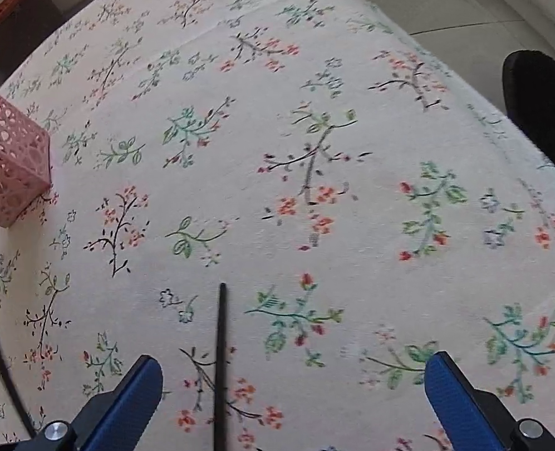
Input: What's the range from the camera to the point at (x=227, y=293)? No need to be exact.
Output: 162 mm
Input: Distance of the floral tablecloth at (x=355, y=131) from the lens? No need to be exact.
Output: 175 mm
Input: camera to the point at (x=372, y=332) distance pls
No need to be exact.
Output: 140 mm
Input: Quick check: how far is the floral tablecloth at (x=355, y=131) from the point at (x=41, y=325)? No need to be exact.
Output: 233 mm
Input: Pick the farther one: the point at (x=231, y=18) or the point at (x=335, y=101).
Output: The point at (x=231, y=18)
